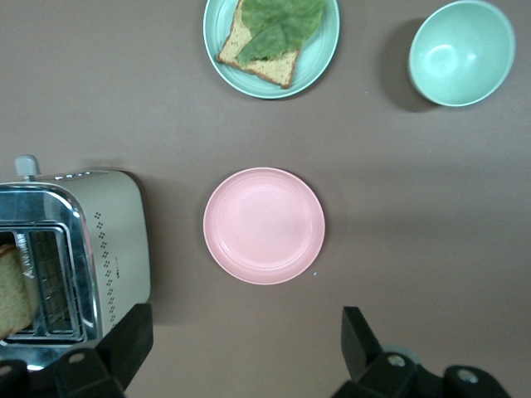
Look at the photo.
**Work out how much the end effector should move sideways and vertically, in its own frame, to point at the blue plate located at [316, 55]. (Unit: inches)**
right: 3.2; up: 10.0

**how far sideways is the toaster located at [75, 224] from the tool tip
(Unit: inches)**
left: 8.6

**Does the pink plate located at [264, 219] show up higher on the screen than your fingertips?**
yes

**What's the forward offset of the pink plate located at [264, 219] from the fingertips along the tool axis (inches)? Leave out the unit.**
15.0

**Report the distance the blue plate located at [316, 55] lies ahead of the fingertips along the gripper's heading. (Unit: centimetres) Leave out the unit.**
33.8

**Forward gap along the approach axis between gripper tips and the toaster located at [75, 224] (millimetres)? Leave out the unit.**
215

